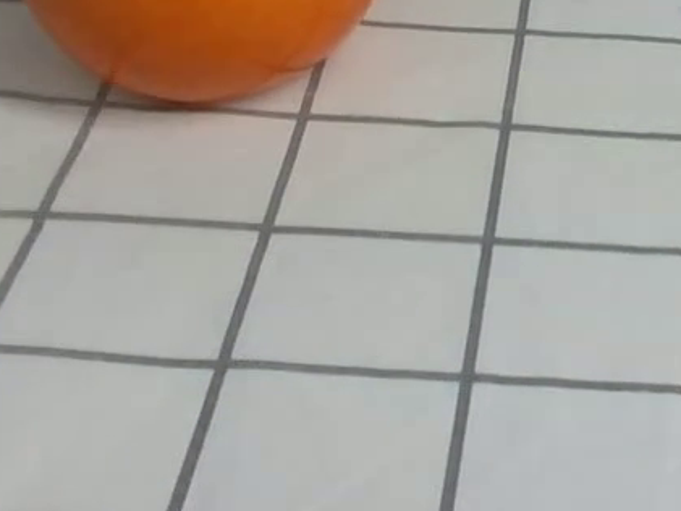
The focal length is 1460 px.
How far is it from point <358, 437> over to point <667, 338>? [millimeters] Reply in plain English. Roughly 64mm in a straight line.
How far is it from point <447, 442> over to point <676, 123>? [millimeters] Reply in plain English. Roughly 109mm in a straight line.
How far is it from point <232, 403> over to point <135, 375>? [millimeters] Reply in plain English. Roughly 21mm in a straight line.
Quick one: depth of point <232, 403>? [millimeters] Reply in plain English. 286mm, roughly.
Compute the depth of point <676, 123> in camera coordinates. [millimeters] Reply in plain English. I'd estimate 337mm.
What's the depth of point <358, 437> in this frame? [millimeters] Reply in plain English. 276mm.
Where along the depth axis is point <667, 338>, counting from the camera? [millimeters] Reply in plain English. Depth: 287mm.
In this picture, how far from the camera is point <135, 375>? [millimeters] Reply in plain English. Somewhere near 293mm.
